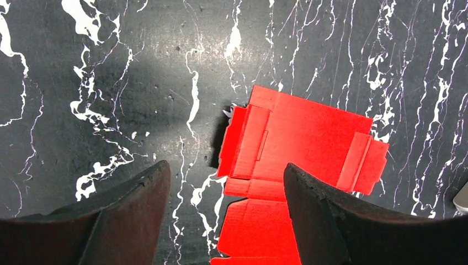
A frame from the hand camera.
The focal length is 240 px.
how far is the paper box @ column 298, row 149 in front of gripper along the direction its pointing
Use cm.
8.4 centimetres

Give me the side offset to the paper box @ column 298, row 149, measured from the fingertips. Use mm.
right: 83 millimetres

